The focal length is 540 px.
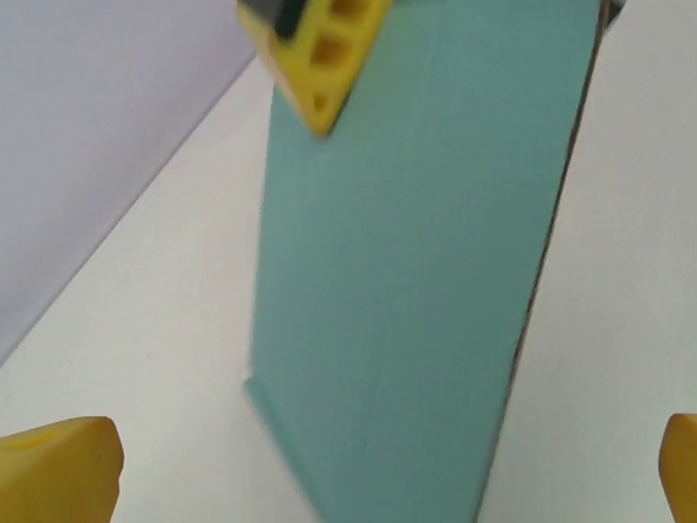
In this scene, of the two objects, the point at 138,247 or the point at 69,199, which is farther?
the point at 69,199

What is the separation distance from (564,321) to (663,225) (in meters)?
0.070

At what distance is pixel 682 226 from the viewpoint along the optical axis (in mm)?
256

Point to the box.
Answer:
(415, 301)

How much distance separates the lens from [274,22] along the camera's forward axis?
0.123m

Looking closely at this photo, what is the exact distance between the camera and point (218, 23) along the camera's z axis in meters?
0.562

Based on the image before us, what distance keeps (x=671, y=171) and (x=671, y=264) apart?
0.058 m

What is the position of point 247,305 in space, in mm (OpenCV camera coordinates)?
(-67, 29, 359)

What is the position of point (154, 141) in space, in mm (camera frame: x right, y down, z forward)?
(-197, -122, 548)

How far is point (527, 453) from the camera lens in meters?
0.233

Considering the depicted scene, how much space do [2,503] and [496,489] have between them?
205 millimetres

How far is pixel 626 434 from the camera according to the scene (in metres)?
0.219

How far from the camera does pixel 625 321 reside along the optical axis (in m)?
0.245

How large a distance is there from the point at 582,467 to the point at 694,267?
0.351 feet

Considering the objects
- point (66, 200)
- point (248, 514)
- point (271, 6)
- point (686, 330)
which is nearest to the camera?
point (271, 6)

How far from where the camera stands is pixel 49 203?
1.647 ft

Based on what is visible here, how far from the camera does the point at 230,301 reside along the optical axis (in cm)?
36.8

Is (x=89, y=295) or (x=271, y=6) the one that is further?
(x=89, y=295)
